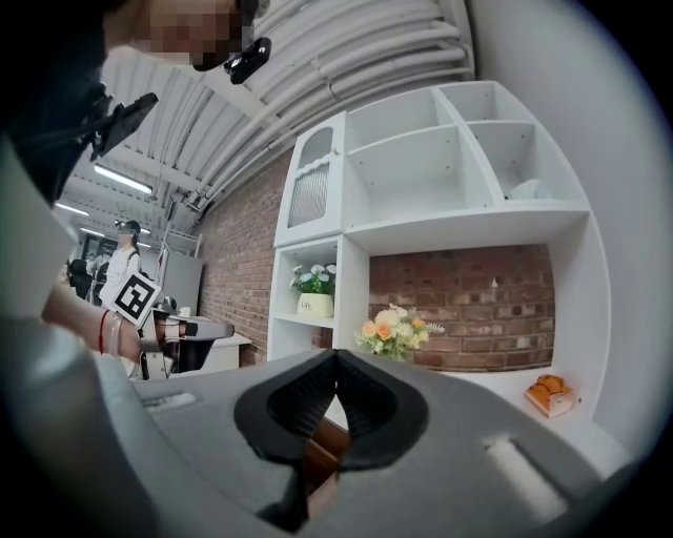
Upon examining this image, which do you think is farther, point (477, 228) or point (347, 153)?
point (347, 153)

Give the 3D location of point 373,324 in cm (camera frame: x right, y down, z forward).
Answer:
(9.0, 13.8, 38.3)

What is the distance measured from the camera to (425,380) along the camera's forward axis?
0.193ft

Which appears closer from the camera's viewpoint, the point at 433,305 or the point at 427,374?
the point at 427,374

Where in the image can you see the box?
(320, 454)

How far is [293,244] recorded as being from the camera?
21.25 inches

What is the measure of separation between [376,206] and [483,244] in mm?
440

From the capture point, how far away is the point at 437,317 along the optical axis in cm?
53.3

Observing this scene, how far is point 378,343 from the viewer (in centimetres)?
34.8

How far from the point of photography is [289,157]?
1308 mm

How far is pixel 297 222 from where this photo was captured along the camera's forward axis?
21.33 inches

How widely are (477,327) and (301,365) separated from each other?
0.67 m

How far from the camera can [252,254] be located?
1234 mm

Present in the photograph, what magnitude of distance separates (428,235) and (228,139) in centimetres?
247.7

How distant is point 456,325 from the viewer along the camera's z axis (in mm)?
492

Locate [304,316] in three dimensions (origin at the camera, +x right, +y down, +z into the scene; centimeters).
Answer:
(-10.7, 14.9, 48.3)

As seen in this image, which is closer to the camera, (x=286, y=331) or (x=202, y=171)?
(x=286, y=331)

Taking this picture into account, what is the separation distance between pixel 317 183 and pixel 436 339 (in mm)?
737
